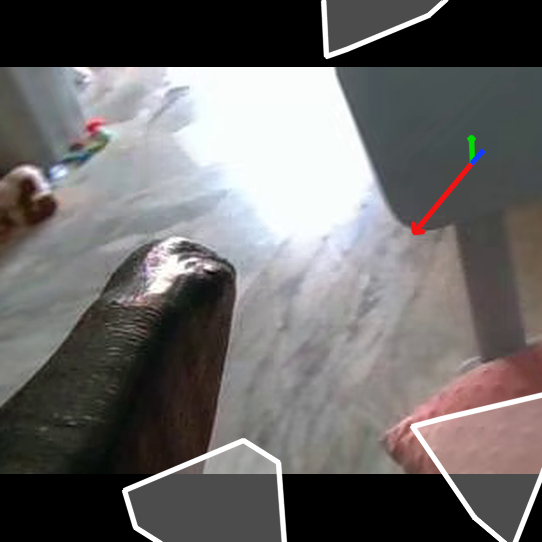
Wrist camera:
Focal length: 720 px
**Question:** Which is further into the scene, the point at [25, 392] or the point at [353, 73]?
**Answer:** the point at [353, 73]

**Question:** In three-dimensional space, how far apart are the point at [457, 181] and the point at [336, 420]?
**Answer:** 554 millimetres

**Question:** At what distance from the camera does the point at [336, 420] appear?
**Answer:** 1033 millimetres

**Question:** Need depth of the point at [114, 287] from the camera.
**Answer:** 90 millimetres

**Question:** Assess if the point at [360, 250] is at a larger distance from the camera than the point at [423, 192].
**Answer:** yes

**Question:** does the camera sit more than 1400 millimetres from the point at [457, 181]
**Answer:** no

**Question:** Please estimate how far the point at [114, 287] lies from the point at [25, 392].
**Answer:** 21 millimetres

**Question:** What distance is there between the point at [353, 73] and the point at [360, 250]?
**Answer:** 789 millimetres

